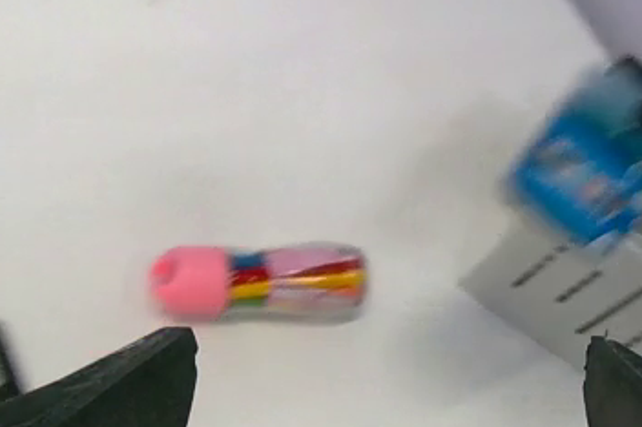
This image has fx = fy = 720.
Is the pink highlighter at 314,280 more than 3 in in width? no
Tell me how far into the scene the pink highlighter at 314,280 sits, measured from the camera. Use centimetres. Looks like 44.8 cm.
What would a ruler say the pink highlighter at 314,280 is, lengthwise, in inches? I'd put the pink highlighter at 314,280 at 5.2 in.
